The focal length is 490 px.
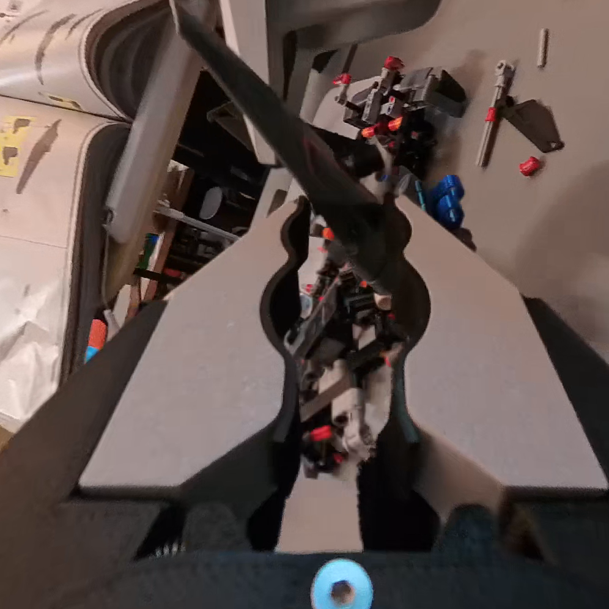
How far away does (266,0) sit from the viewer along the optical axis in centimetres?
12.3

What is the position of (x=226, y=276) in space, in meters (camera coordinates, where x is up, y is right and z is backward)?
(0.007, -0.015, -0.102)

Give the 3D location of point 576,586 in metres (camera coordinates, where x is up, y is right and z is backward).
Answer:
(-0.028, 0.028, -0.051)

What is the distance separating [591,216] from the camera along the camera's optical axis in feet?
0.643

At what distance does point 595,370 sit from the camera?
0.077 metres

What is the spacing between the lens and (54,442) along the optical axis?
74 mm

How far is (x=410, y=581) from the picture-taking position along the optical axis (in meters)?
0.053

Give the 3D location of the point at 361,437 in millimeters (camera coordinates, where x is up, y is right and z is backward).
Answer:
(-77, 37, -308)

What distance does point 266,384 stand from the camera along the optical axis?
0.079 metres

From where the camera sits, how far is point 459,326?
8.6 cm

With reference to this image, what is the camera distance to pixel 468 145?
0.284 metres

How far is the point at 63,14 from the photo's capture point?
376 mm
